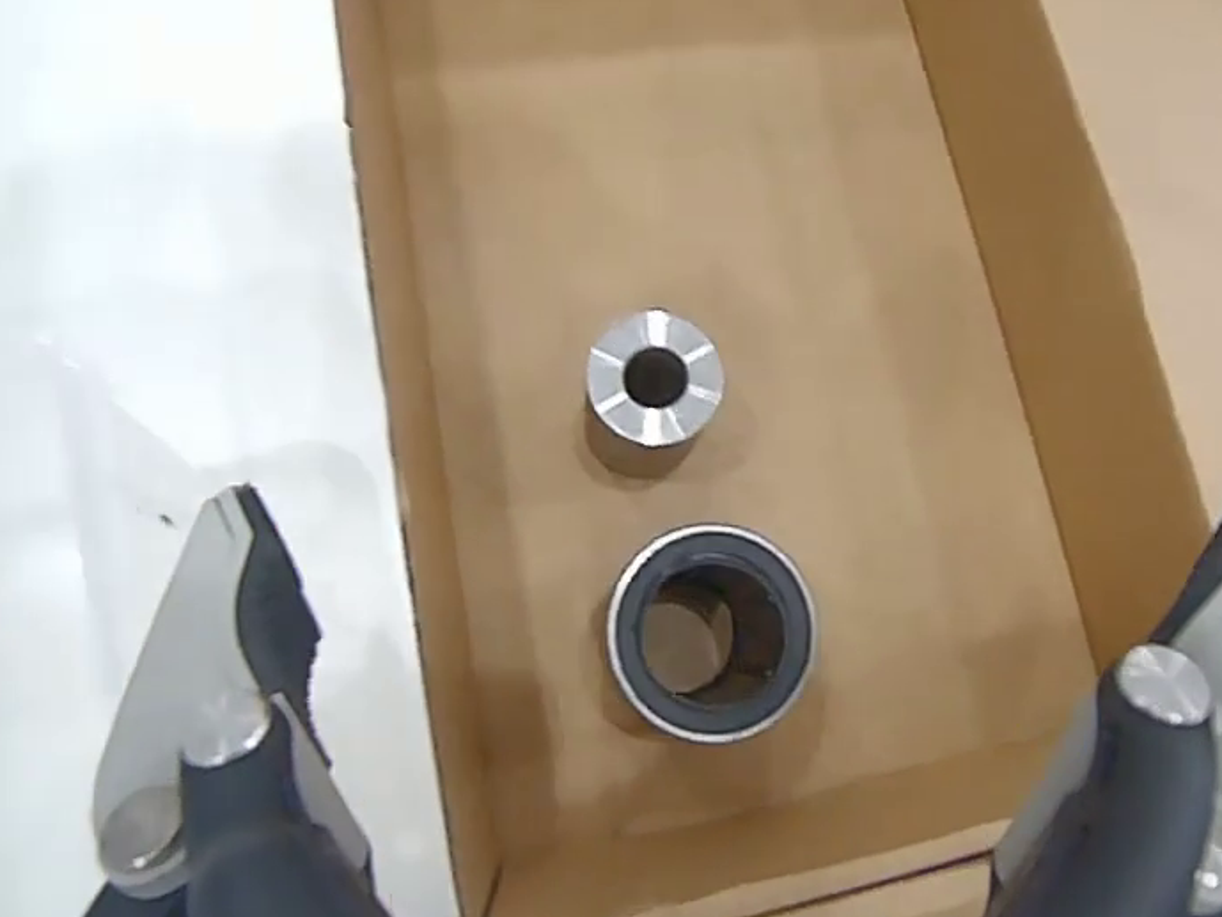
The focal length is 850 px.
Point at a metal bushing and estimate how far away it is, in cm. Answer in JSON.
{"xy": [710, 621], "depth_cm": 26.2}
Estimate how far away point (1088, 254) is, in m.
0.258
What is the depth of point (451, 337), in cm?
27.6
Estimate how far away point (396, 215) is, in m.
0.264
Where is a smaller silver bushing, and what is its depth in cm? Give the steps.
Position in the image: (655, 373)
Endpoints: (586, 392), (722, 392)
Apparent size = 722 − 586 = 136 px
Real size ≈ 3.7 cm
Distance from the camera = focal length × real size / apparent size = 850 × 3.7 / 136 = 23.1 cm
